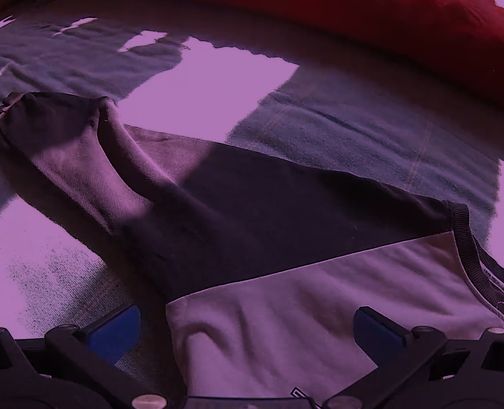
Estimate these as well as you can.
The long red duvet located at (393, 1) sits 41.7 cm from the camera.
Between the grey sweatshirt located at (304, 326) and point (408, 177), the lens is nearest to the grey sweatshirt located at (304, 326).
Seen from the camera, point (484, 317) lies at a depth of 21.8 cm.
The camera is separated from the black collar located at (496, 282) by 24.1 cm.
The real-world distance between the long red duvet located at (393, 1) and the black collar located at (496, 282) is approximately 43.1 cm.
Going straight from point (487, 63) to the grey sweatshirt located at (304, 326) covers 47.0 cm.
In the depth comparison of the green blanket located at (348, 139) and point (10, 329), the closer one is point (10, 329).
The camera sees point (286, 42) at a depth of 48.3 cm.
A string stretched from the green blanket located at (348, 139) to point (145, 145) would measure 21.7 cm.
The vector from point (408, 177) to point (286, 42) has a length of 30.2 cm.
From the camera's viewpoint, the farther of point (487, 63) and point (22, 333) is point (487, 63).
